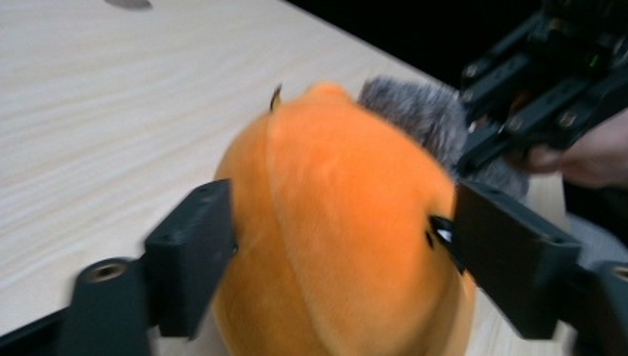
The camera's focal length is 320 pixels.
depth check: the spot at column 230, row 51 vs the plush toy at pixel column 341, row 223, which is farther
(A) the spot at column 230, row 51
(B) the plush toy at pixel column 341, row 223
(A) the spot at column 230, row 51
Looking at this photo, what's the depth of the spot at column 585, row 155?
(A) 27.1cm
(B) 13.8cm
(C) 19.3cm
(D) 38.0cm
(C) 19.3cm
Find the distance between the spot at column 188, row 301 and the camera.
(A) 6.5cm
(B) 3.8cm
(A) 6.5cm
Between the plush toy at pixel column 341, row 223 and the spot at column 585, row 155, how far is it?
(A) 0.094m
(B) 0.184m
(B) 0.184m
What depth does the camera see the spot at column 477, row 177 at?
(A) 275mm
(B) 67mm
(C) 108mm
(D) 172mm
(D) 172mm
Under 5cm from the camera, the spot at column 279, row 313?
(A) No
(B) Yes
(A) No
